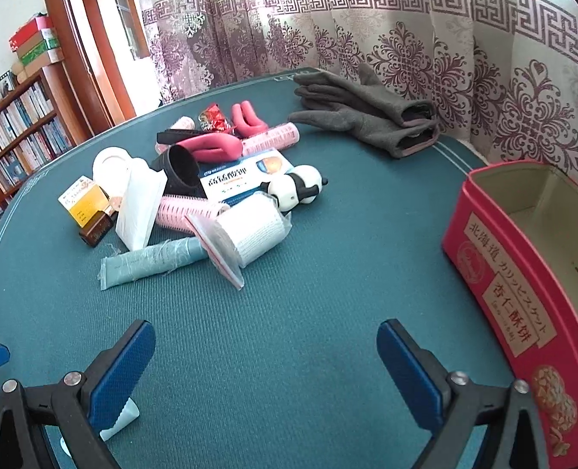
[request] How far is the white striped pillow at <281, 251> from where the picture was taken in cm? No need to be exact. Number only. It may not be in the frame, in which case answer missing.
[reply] missing
[request] what's the real distance the white packet at <140, 210> to the surface at <57, 335>
Use cm. No need to be exact. Number only. It may not be in the frame, in which case answer missing.
[reply] 14
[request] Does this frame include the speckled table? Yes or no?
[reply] No
[request] Please estimate how far the surface at <457, 242> lies from the bagged white roll at <247, 234>. Use cm. No need to be exact. Number only. It may not be in the frame, in which case answer missing.
[reply] 14
[request] is the surface at <45, 226> more distant from the lens than the surface at <256, 401>
Yes or no?
[reply] Yes
[request] Is a pale blue tube in the frame? Yes or no?
[reply] Yes
